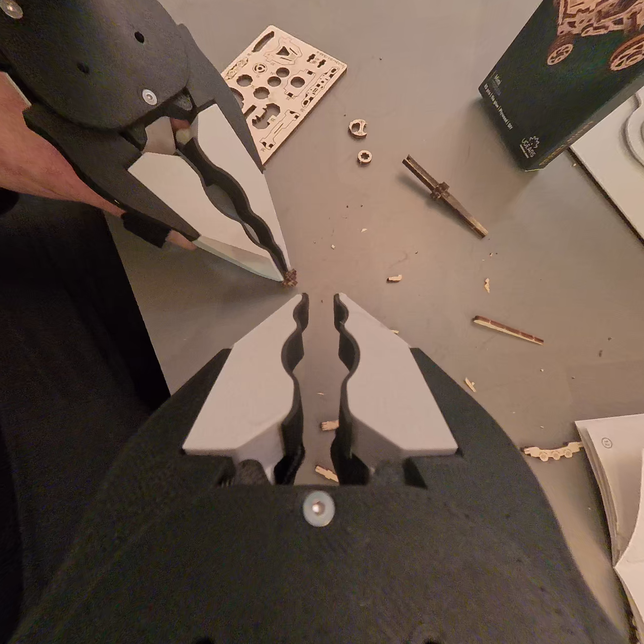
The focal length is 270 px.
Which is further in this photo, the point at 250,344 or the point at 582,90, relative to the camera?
the point at 582,90

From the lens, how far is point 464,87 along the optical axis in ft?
0.847

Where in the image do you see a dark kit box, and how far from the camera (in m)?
[557,83], 0.197 m

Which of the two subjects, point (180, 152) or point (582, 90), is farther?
point (582, 90)

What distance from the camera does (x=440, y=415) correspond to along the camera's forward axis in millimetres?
71

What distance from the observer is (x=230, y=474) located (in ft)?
0.200

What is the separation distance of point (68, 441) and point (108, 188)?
173 mm

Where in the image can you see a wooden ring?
[365,156]

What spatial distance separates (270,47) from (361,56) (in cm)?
8.7

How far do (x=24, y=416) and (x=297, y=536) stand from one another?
0.801 ft

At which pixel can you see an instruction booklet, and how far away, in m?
(613, 488), 0.169 m

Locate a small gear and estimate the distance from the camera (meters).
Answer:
(444, 197), 0.220 meters

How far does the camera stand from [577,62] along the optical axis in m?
0.185

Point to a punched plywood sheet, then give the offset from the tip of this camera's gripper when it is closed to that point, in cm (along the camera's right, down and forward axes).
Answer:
(284, 89), offset (-3.5, -19.9, 9.5)

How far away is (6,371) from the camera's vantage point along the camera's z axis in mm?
190

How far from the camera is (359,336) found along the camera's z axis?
3.95 inches

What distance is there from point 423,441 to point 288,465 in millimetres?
141

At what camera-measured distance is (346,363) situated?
112mm

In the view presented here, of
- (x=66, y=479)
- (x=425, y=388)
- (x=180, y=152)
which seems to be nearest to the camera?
(x=425, y=388)

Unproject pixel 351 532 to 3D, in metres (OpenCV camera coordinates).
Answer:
(0.005, 0.036, 0.047)

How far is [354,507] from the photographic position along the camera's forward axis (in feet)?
0.163

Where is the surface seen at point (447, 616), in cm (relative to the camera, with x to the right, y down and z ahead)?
(1.8, 4.2, 3.8)
